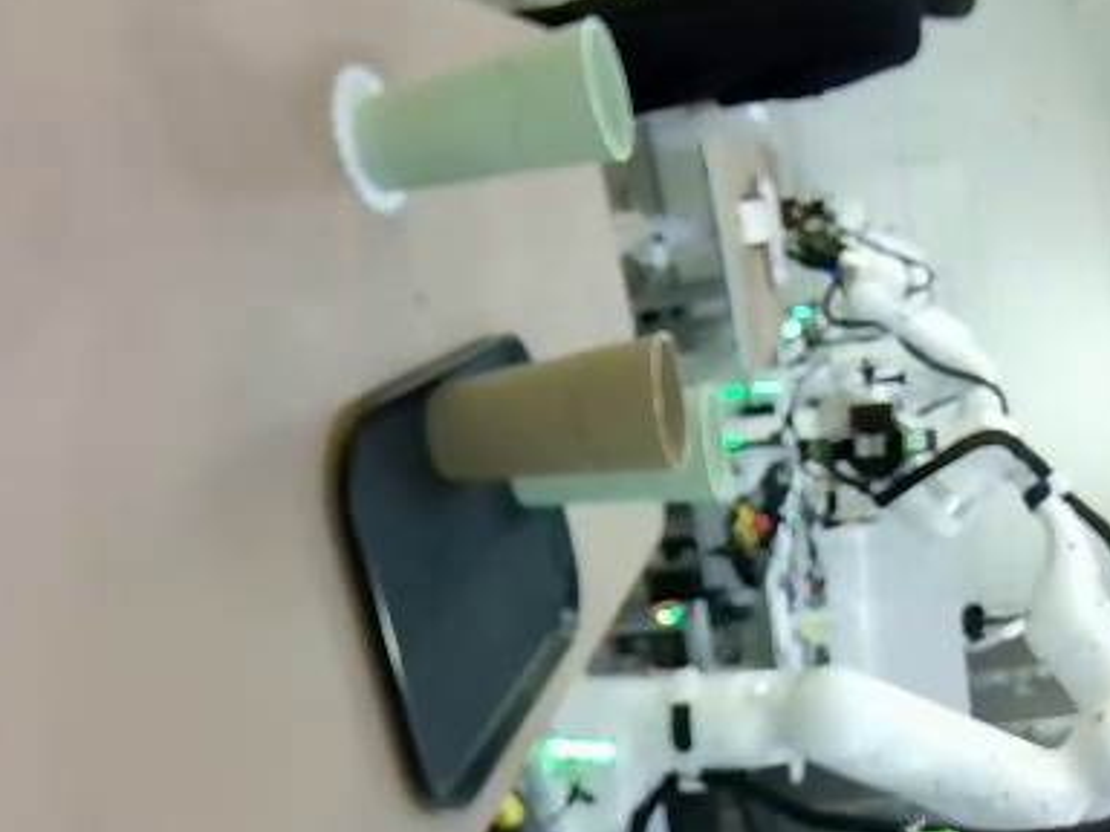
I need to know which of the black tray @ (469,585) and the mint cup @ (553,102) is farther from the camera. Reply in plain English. Of the two, the black tray @ (469,585) and the mint cup @ (553,102), the farther is the black tray.
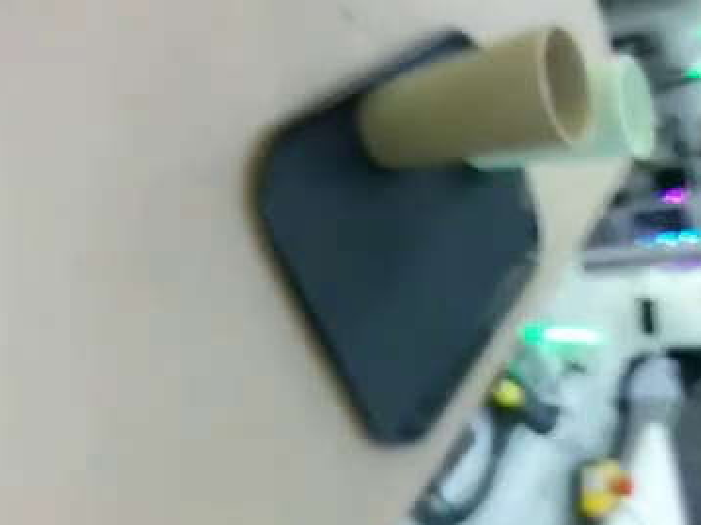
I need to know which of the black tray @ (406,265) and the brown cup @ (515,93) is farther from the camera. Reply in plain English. Of the two, the black tray @ (406,265) and the brown cup @ (515,93), the farther is the black tray.
